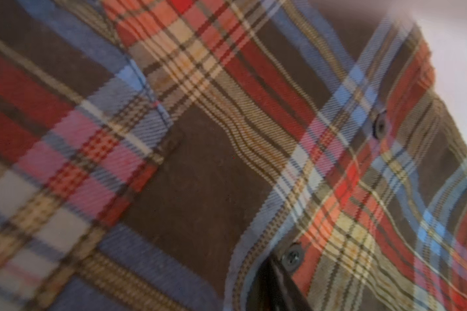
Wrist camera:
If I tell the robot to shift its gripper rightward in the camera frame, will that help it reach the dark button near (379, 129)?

Yes

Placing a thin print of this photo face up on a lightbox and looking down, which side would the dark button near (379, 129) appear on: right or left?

Right

